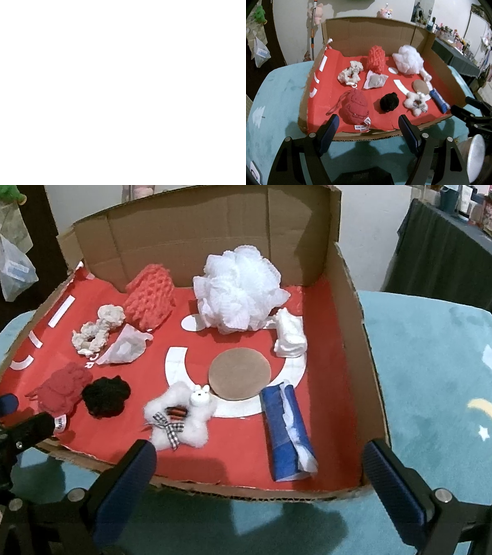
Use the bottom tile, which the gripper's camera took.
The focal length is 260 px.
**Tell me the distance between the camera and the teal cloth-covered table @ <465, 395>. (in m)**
About 0.196 m

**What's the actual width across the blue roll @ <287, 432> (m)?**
About 0.027 m

